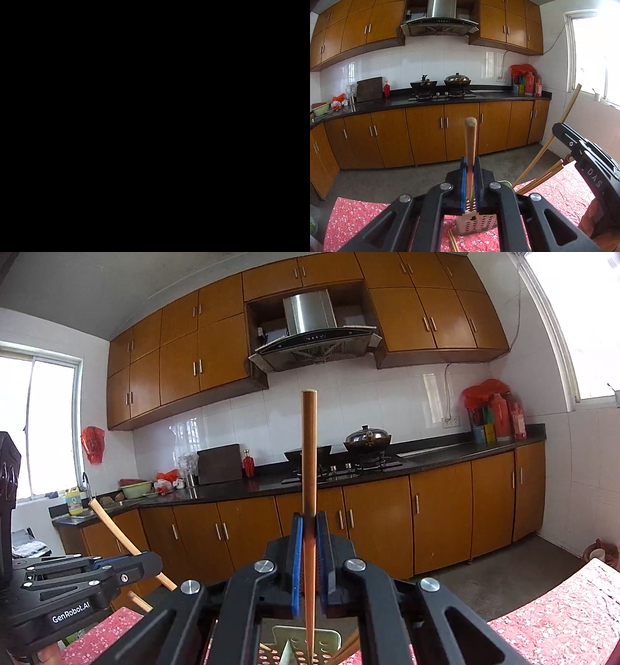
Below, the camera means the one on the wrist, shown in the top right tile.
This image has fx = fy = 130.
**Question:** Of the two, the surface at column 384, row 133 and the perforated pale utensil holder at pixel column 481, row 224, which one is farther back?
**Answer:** surface at column 384, row 133

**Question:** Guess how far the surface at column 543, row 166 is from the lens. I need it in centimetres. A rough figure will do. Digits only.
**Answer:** 136

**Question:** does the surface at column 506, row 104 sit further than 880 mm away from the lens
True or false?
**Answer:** true

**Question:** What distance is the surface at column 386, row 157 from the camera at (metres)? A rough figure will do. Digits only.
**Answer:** 1.22

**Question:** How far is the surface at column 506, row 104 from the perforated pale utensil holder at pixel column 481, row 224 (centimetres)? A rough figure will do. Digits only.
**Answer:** 134

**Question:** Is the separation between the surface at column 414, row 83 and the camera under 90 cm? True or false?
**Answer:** false

